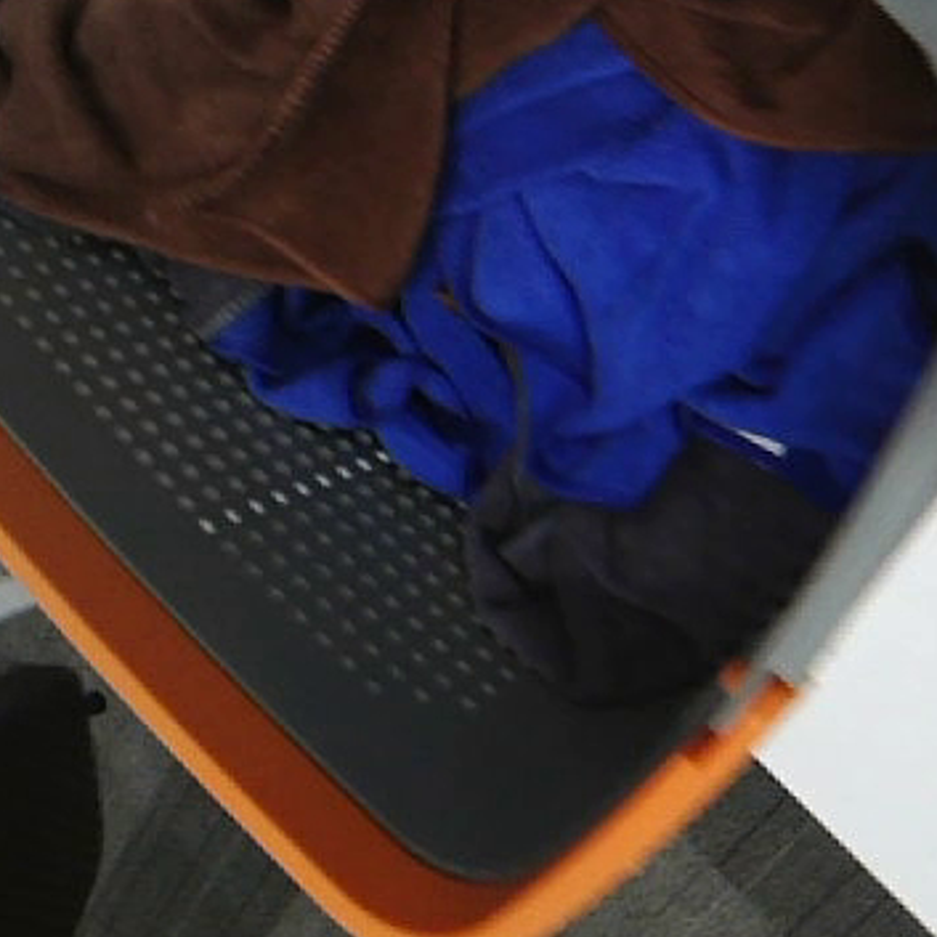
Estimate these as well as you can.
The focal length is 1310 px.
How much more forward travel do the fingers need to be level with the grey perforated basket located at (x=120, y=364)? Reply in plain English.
Only counting the approach direction, the grey perforated basket located at (x=120, y=364) is forward of the fingertip plane by 0.320 metres.

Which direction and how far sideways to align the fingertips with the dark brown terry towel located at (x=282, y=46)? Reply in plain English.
The side offset from the fingertips to the dark brown terry towel located at (x=282, y=46) works out to 0.092 metres left.

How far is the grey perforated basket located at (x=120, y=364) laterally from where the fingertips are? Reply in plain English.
The lateral offset of the grey perforated basket located at (x=120, y=364) from the gripper fingertips is 0.163 metres left.

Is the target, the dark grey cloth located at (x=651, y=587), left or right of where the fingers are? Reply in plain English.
The lateral correction needed for the dark grey cloth located at (x=651, y=587) is to the right.

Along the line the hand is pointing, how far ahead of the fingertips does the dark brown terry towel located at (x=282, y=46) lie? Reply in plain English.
For the fingertips to be even with the dark brown terry towel located at (x=282, y=46), the arm must advance 0.291 metres.

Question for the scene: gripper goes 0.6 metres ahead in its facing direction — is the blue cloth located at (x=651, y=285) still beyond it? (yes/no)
No

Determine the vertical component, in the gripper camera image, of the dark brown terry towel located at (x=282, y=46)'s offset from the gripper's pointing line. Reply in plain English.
The vertical component of the dark brown terry towel located at (x=282, y=46)'s offset from the gripper axis, in the wrist image, is 0.036 metres up.

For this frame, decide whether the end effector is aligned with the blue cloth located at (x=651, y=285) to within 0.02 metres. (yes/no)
No

